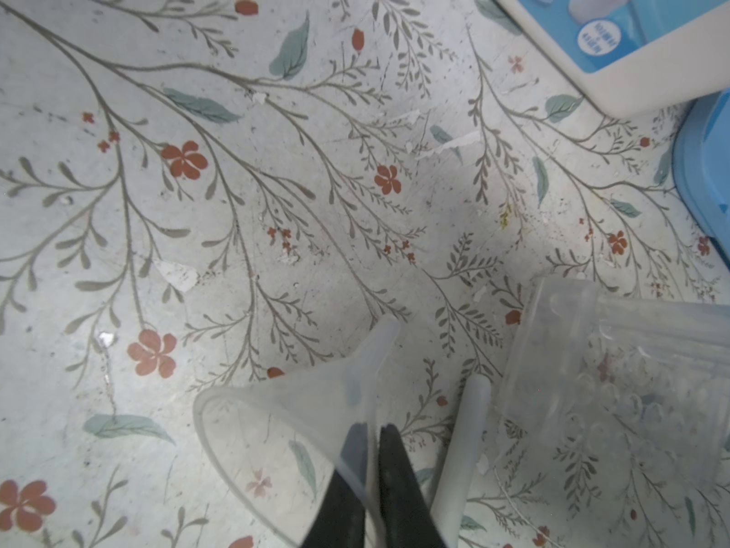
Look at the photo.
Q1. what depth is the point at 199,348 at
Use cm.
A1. 13.1 cm

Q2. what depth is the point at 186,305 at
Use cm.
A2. 12.9 cm

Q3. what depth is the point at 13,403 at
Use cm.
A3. 11.5 cm

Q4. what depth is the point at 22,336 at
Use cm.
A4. 11.5 cm

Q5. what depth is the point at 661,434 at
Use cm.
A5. 21.3 cm

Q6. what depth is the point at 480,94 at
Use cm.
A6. 16.3 cm

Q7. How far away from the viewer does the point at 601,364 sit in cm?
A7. 19.4 cm

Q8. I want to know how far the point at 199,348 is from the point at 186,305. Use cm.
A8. 1.8 cm

